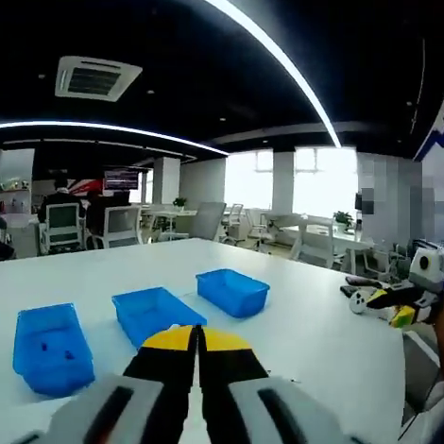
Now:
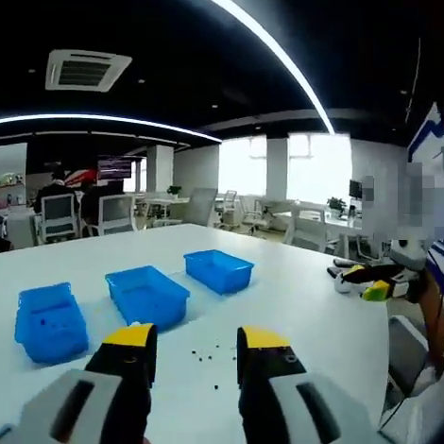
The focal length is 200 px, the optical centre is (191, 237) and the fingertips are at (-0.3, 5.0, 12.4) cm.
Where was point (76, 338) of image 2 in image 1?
[79, 368]
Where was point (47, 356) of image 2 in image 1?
[48, 386]
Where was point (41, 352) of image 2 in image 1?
[41, 382]
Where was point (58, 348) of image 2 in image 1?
[59, 378]
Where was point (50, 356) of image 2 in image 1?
[51, 387]
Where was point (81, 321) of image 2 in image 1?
[85, 349]
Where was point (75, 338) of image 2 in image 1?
[78, 368]
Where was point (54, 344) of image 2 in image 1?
[55, 373]
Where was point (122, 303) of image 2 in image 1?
[131, 329]
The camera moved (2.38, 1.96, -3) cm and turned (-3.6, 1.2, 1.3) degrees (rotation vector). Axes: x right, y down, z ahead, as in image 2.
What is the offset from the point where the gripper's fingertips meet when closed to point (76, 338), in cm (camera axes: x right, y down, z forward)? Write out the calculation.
In image 1: (79, 368)
Lens distortion: too large to triangulate
Depth ≈ 24.0 cm
Right of the camera ≈ -17.6 cm
Down from the camera ≈ 15.4 cm
From the fingertips = (right, down, depth) − fingertips = (-17.6, 15.4, 24.0) − (-0.3, 5.0, 12.4) = (-17.3, 10.4, 11.6) cm
Between the fingers? no
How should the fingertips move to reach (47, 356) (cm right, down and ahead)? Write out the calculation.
In image 1: (48, 386)
Lens distortion: too large to triangulate
Depth ≈ 20.5 cm
Right of the camera ≈ -22.0 cm
Down from the camera ≈ 18.2 cm
From the fingertips = (right, down, depth) − fingertips = (-22.0, 18.2, 20.5) − (-0.3, 5.0, 12.4) = (-21.7, 13.2, 8.1) cm
Between the fingers? no
